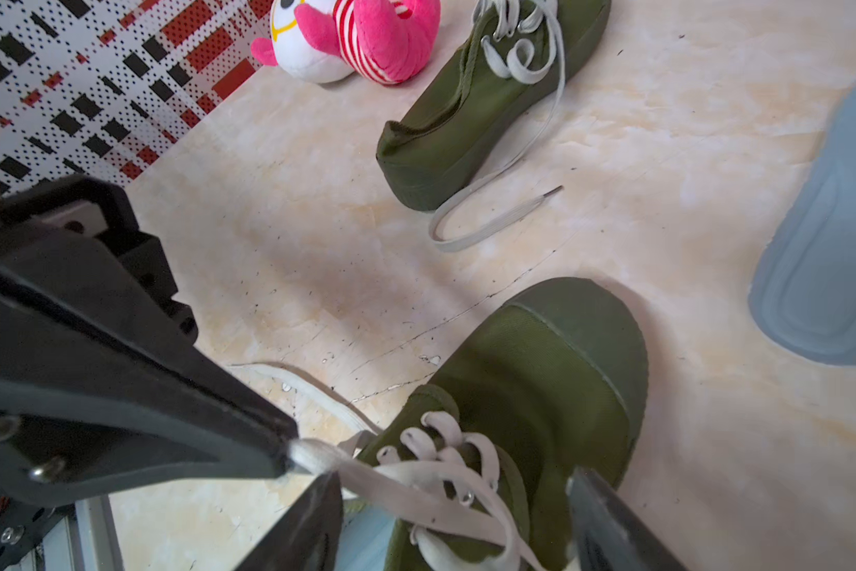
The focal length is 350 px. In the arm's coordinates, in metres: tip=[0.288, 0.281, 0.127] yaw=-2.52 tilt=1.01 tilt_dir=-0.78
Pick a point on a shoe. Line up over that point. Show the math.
Shoe: pixel (528, 408)
Where the gripper would land: (471, 507)
Gap right in the image ≈ 0.019 m
Gap up in the image ≈ 0.042 m
Image right, in the arm's axes = (cos(yaw), sin(yaw)) = (cos(-2.52), sin(-2.52)) = (-0.813, -0.582)
Image up, in the arm's axes = (-sin(yaw), cos(yaw)) = (0.582, -0.813)
Move = gap right × image right + gap up × image up = 0.019 × (-0.813, -0.582) + 0.042 × (0.582, -0.813) = (0.009, -0.045) m
Target = tip + move = (0.288, 0.281) + (0.009, -0.045) = (0.297, 0.236) m
Distance to move = √(0.009² + (-0.045)²) = 0.046 m
Lined up before the move (within 0.02 m)? 0.046 ≥ 0.02, so no
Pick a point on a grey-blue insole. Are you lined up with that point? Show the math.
Grey-blue insole: pixel (852, 261)
Where the gripper would land: (471, 507)
Gap right in the image ≈ 0.195 m
Gap up in the image ≈ 0.110 m
Image right, in the arm's axes = (cos(yaw), sin(yaw)) = (cos(-2.52), sin(-2.52)) = (-0.813, -0.582)
Image up, in the arm's axes = (-sin(yaw), cos(yaw)) = (0.582, -0.813)
Move = gap right × image right + gap up × image up = 0.195 × (-0.813, -0.582) + 0.110 × (0.582, -0.813) = (-0.095, -0.203) m
Target = tip + move = (0.288, 0.281) + (-0.095, -0.203) = (0.193, 0.078) m
Distance to move = √((-0.095)² + (-0.203)²) = 0.224 m
Lined up (within 0.02 m)? 0.224 ≥ 0.02, so no
